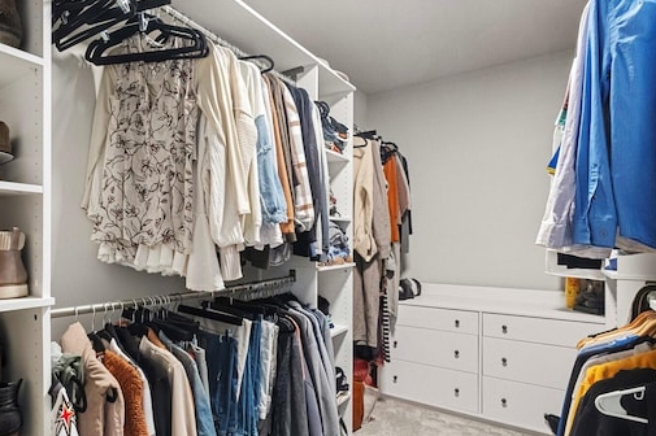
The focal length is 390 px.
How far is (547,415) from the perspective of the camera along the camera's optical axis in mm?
2262

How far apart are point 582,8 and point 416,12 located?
90 cm

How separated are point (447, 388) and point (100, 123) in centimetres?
255

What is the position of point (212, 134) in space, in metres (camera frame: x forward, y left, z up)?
(1.15, 0.35, 0.25)

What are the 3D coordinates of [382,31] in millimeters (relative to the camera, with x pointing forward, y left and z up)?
(2527, -327, 1156)

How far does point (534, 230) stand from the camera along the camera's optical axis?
117 inches

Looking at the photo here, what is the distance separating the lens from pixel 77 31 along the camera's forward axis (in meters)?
1.29

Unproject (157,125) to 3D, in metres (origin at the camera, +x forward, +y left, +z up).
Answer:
(1.22, 0.55, 0.30)

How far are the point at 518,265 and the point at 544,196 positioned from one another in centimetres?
53

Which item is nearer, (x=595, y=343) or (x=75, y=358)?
(x=75, y=358)

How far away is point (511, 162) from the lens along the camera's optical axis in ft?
10.1

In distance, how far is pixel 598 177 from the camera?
3.44 feet

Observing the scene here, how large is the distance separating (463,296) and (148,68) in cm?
272

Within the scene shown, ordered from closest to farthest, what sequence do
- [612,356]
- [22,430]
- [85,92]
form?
[22,430]
[612,356]
[85,92]

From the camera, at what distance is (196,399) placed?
1059mm

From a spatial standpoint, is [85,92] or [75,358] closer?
[75,358]

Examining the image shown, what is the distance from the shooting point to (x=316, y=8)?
7.34 feet

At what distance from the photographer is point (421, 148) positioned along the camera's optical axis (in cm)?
341

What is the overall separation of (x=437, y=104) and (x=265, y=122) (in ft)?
7.84

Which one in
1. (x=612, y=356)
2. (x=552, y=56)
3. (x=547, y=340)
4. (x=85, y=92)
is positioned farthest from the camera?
(x=552, y=56)

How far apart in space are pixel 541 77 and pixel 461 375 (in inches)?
85.9

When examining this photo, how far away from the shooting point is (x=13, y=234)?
812 millimetres
